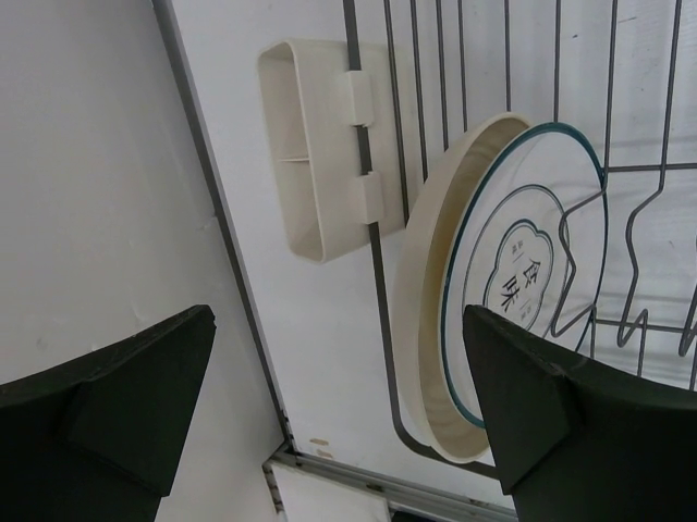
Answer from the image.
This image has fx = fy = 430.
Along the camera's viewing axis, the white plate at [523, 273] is 262 millimetres out.
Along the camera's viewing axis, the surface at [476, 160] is 205 millimetres out.
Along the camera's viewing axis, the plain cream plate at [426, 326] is 194 millimetres out.
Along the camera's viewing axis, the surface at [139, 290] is 492 millimetres out.
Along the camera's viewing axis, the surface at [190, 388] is 127 millimetres out.
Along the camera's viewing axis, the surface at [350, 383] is 493 millimetres out.
